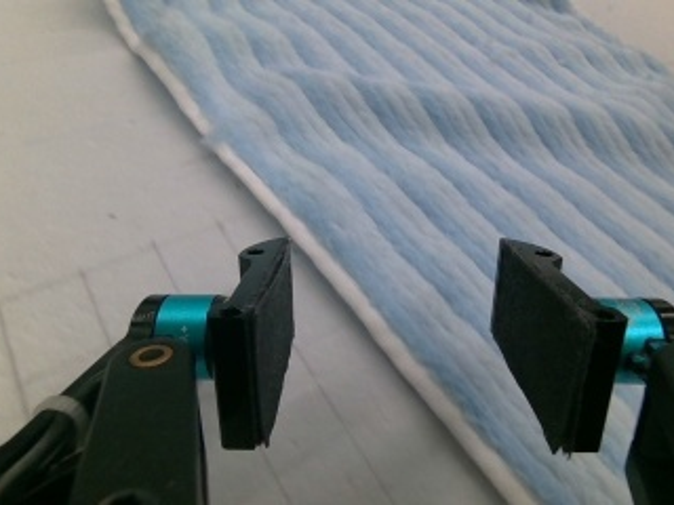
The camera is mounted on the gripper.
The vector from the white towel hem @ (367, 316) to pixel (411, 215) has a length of 1.8 in.
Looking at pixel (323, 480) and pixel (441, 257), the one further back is pixel (441, 257).
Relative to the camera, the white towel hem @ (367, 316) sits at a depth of 5.2 in.
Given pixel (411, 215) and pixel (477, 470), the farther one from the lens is pixel (411, 215).
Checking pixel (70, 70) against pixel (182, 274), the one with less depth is pixel (182, 274).
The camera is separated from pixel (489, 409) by 4.7 in.
